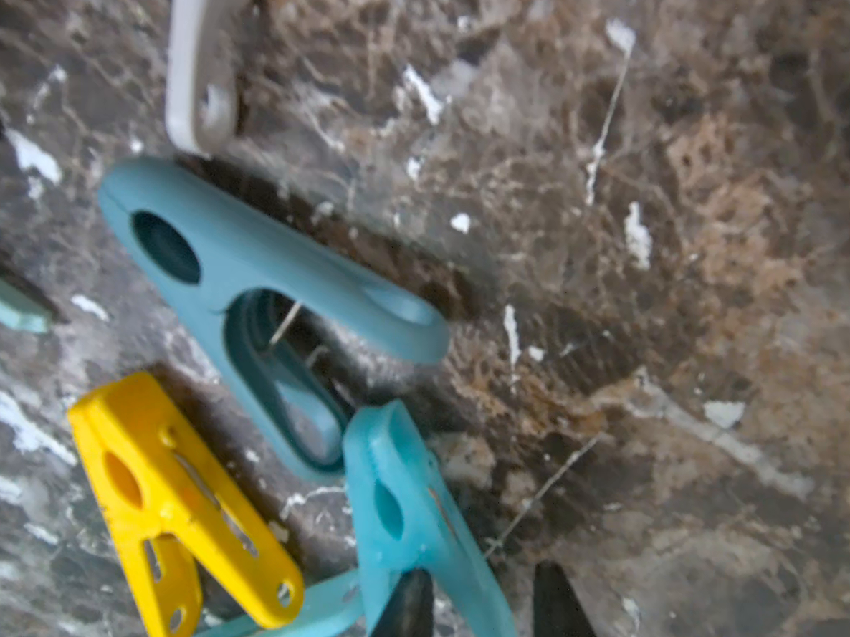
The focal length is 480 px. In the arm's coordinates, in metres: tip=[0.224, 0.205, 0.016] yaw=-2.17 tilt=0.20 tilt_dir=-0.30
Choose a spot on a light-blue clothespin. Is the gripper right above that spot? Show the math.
Light-blue clothespin: pixel (411, 509)
Where the gripper would land: (482, 594)
Error right in the picture ≈ -0.013 m
Error up in the picture ≈ 0.020 m
Picture right, in the arm's axes = (cos(yaw), sin(yaw)) = (cos(-2.17), sin(-2.17)) = (-0.564, -0.826)
Picture up, in the arm's axes = (-sin(yaw), cos(yaw)) = (0.826, -0.564)
Move = error right * picture right + error up * picture up = -0.013 * (-0.564, -0.826) + 0.020 * (0.826, -0.564) = (0.024, -0.001) m
Goal = tip + move = (0.224, 0.205) + (0.024, -0.001) = (0.248, 0.204) m
Length of the move = sqrt(0.024^2 + (-0.001)^2) = 0.024 m
Lined up (within 0.02 m)? 0.024 >= 0.02, so no
